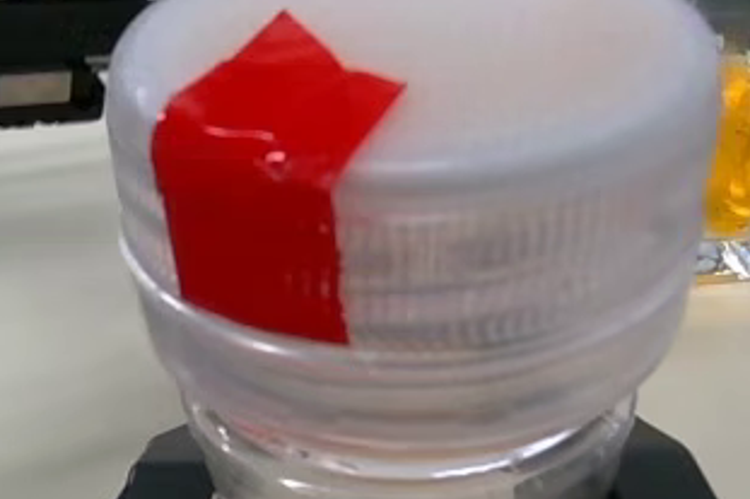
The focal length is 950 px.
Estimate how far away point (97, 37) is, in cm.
19.9
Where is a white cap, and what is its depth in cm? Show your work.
Position in the image: (514, 345)
Opposite edges: (119, 191), (700, 191)
Size in pixels = 700 - 119 = 581 px
Physical size ~ 3.6 cm
Depth = focal length * physical size / size in pixels = 950 * 3.6 / 581 = 5.9 cm
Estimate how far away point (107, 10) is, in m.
0.196
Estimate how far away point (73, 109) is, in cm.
21.1
